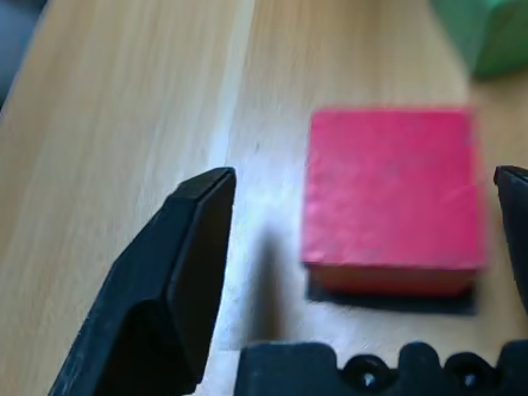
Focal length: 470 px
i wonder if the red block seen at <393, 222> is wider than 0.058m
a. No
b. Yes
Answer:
a
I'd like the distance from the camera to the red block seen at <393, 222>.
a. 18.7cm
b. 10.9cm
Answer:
b
